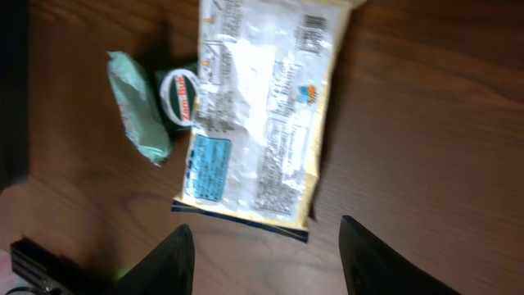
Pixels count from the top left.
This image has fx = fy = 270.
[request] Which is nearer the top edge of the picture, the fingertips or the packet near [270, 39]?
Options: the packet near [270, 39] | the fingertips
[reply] the packet near [270, 39]
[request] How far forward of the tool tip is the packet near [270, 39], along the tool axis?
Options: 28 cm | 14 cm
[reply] 14 cm
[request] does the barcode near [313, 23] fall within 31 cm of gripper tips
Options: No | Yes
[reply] Yes
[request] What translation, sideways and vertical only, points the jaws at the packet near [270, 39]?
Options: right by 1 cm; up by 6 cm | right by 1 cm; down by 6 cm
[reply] right by 1 cm; up by 6 cm
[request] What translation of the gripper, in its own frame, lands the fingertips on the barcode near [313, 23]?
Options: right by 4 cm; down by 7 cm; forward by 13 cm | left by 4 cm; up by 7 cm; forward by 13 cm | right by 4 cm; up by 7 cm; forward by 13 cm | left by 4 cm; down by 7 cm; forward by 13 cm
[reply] right by 4 cm; up by 7 cm; forward by 13 cm
